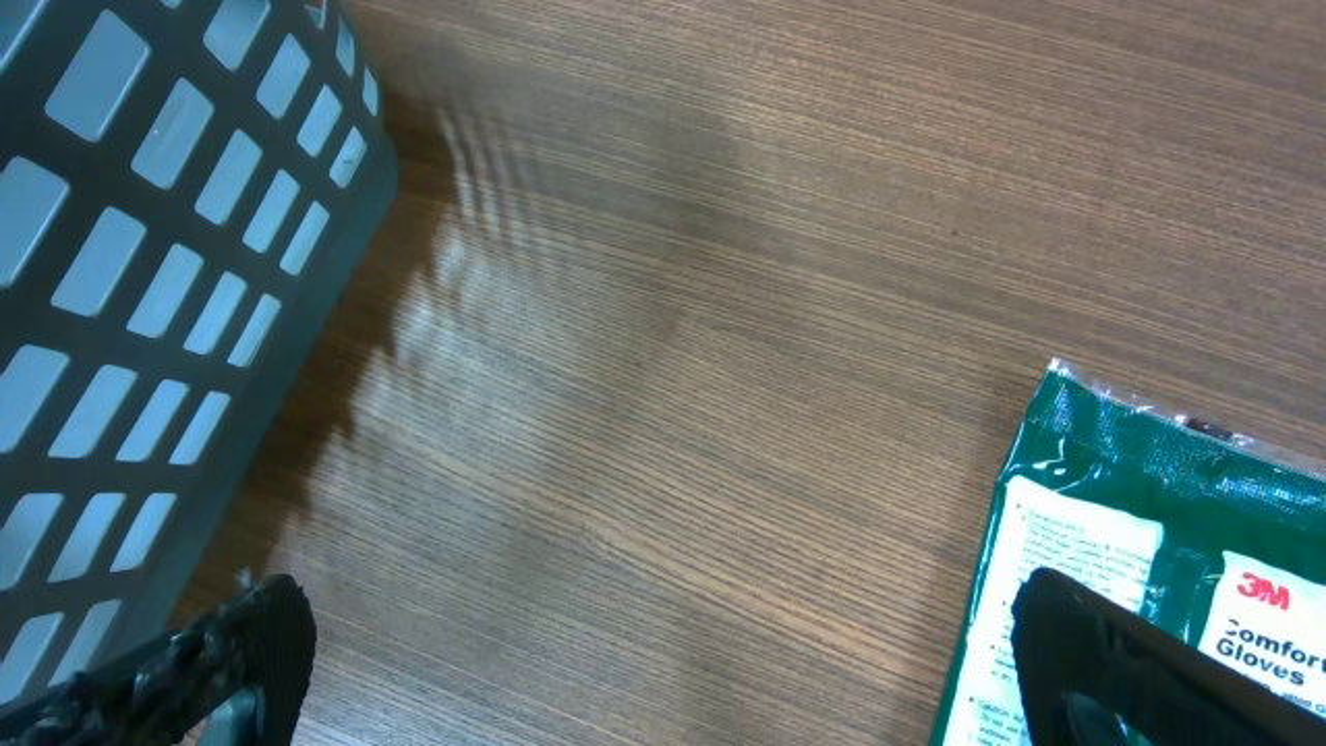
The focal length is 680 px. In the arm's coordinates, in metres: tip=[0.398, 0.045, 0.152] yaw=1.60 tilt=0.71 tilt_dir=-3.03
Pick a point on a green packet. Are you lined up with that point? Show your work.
Green packet: at (1148, 504)
Going straight down, the gripper lands at: (691, 573)
Gap right in the picture: about 0.161 m
Gap up in the picture: about 0.026 m
Picture right, in the arm's axes = (cos(yaw), sin(yaw)) = (cos(1.60), sin(1.60)) = (-0.029, 1.000)
Picture up, in the arm's axes = (-sin(yaw), cos(yaw)) = (-1.000, -0.029)
Move = gap right * picture right + gap up * picture up = 0.161 * (-0.029, 1.000) + 0.026 * (-1.000, -0.029) = (-0.031, 0.160) m
Target = tip + move = (0.398, 0.045) + (-0.031, 0.160) = (0.367, 0.205) m
Length of the move = sqrt((-0.031)^2 + 0.160^2) = 0.163 m
Lined up (within 0.02 m)? 0.163 >= 0.02, so no
